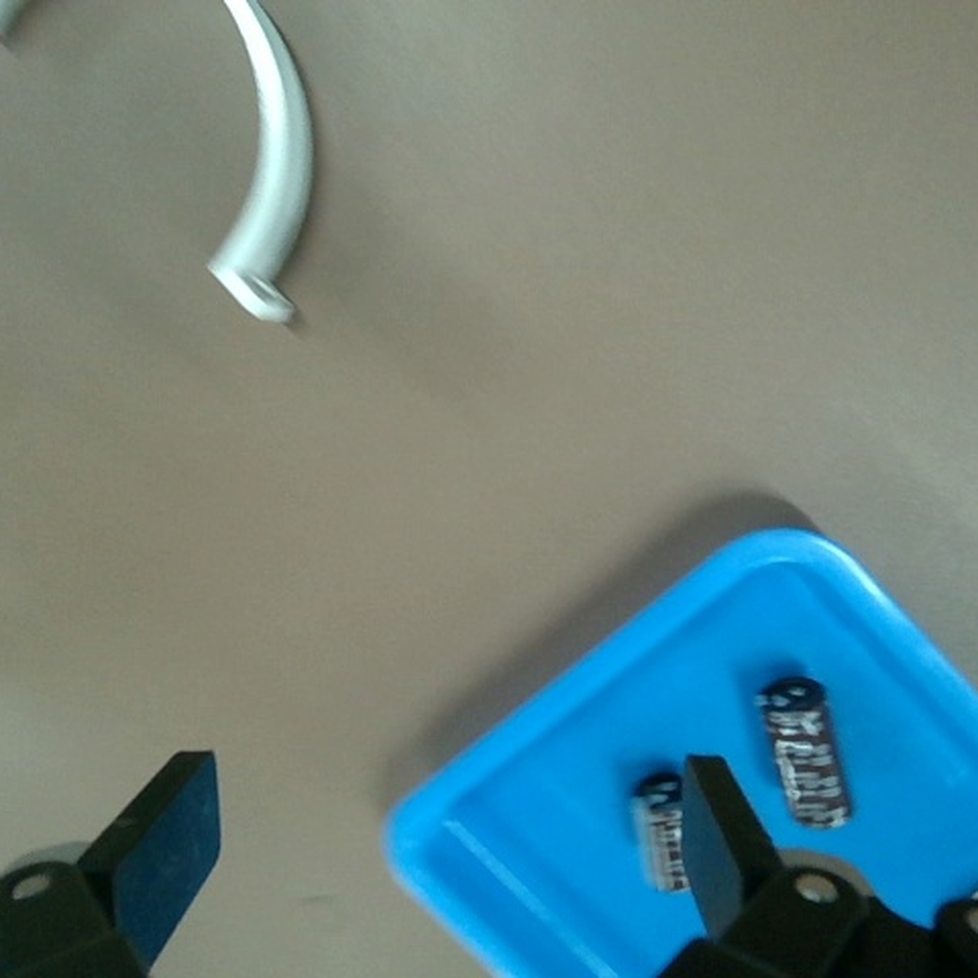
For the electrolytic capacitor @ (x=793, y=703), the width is 25 millimetres.
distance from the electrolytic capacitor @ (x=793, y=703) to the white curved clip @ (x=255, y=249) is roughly 295 millimetres
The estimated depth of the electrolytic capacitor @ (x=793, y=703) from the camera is 334 millimetres.
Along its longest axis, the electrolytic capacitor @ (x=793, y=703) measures 65 millimetres.
